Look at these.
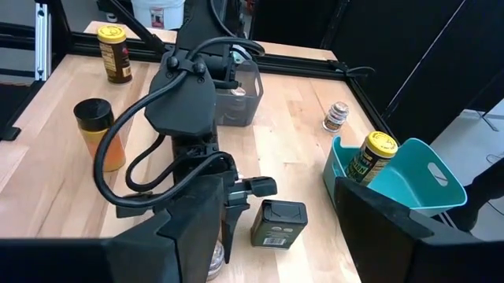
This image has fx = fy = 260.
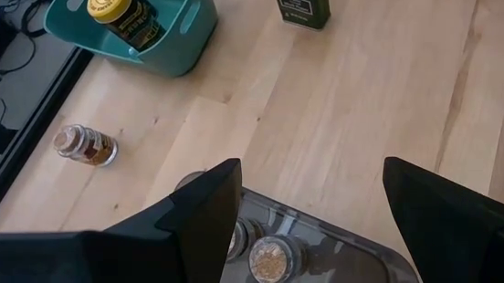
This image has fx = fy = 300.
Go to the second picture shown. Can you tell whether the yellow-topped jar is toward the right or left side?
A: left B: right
A
